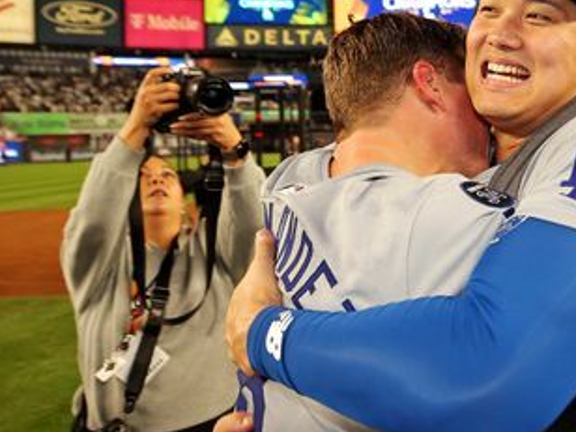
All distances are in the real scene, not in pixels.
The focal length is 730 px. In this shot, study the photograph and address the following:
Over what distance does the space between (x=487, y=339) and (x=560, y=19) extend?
2.97ft

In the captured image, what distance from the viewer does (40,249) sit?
601 inches

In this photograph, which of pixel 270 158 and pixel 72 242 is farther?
pixel 270 158

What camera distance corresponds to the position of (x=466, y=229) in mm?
1305

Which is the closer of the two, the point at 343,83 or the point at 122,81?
the point at 343,83

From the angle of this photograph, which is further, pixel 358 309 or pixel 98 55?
pixel 98 55

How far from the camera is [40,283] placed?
1236 centimetres

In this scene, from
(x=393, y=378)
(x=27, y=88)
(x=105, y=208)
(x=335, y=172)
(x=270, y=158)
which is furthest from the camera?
(x=27, y=88)

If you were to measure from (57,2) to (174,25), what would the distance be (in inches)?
390

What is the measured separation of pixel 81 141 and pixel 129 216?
51.8m

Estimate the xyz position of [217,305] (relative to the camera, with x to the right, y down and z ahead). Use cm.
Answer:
(-33, 44, 362)

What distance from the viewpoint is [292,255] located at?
163cm

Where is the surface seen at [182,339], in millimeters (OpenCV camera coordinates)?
(-485, 577, 3479)

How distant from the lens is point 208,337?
11.6ft

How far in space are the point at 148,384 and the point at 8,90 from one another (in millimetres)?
62269

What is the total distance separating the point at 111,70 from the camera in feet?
234

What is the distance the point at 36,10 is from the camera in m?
64.9

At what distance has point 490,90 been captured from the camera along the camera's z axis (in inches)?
66.7

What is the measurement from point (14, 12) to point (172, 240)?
66.3 metres

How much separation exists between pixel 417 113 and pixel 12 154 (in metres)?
50.5

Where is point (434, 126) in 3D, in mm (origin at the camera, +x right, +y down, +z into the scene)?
(349, -213, 1709)

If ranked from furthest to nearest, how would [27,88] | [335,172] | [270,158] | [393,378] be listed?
1. [27,88]
2. [270,158]
3. [335,172]
4. [393,378]

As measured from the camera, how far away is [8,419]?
6450 millimetres
